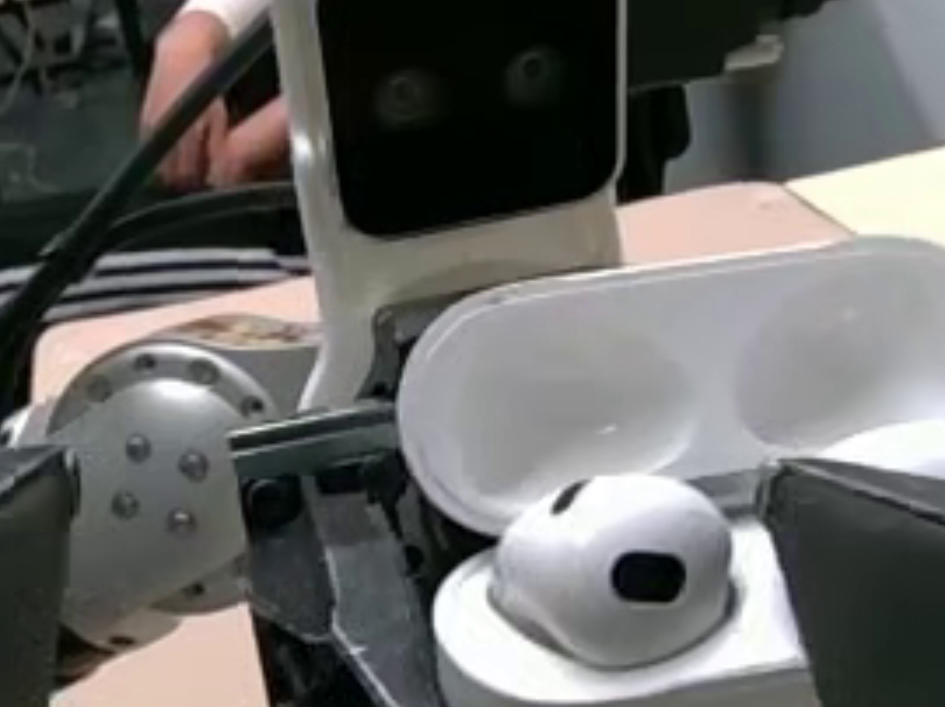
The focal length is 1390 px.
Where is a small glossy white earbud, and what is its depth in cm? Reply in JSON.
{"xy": [610, 568], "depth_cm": 11.6}
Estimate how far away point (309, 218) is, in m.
0.192
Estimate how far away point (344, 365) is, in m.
0.199
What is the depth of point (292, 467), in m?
0.172
